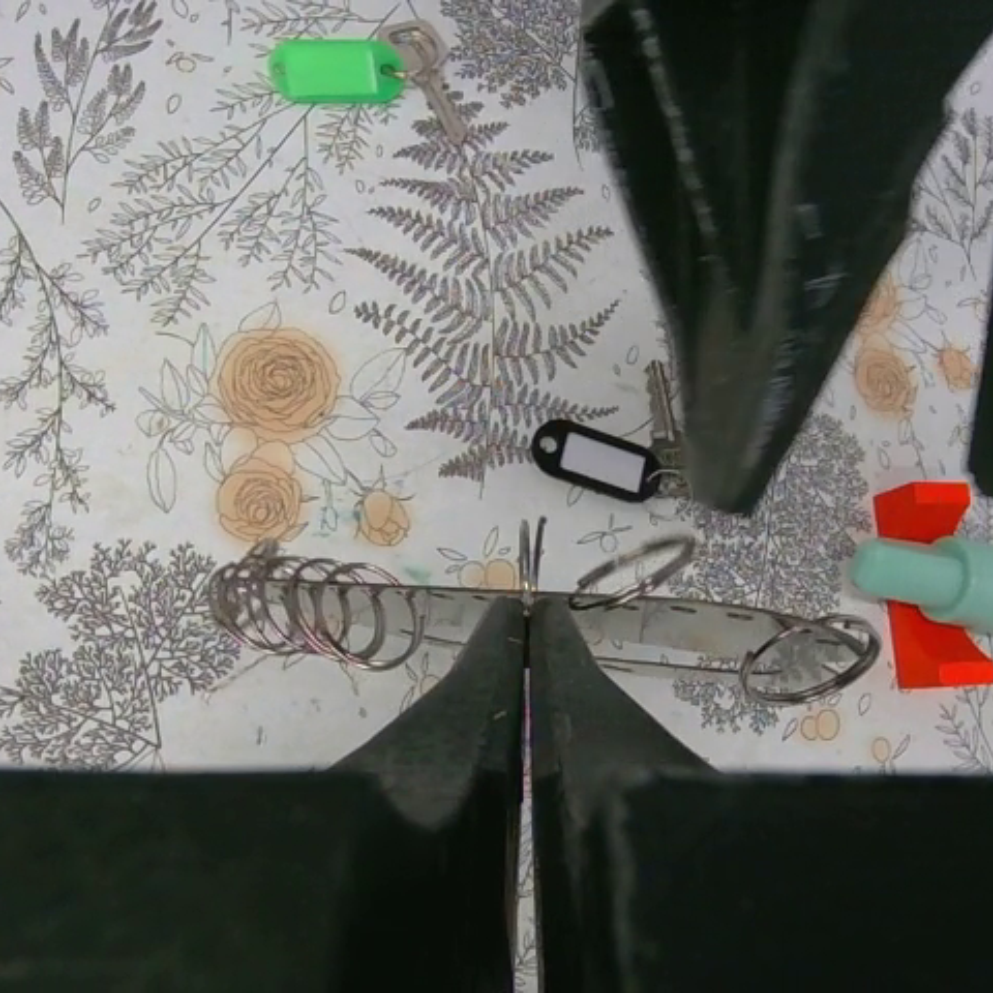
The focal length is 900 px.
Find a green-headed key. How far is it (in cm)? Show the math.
Location: (332, 71)
Opposite edges: (269, 71), (402, 71)
Apparent size = 402 - 269 = 133 px
Real size ≈ 4.8 cm
Depth = focal length * real size / apparent size = 900 * 4.8 / 133 = 32.5 cm
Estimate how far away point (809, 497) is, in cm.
34.5
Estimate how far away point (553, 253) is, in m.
0.337
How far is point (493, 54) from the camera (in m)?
0.349
